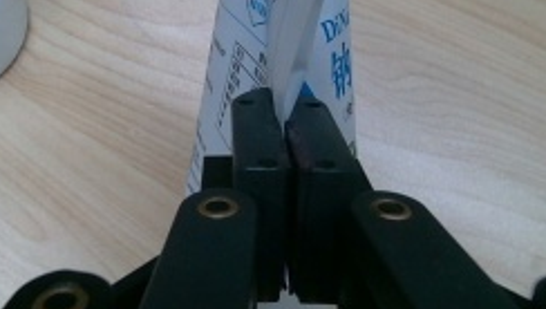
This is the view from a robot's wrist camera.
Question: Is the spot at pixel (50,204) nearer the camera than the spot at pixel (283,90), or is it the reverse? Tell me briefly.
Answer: The spot at pixel (283,90) is closest.

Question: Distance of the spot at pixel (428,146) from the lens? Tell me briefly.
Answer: I'd estimate 233 mm.

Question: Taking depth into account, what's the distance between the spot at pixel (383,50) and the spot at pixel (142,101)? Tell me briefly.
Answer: About 122 mm, straight-line.

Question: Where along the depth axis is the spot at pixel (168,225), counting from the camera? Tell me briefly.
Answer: Looks like 215 mm.

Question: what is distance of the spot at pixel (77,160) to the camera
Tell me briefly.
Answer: Estimated at 219 mm.

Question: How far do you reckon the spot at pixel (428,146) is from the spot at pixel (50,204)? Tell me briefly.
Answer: I'd say 175 mm.

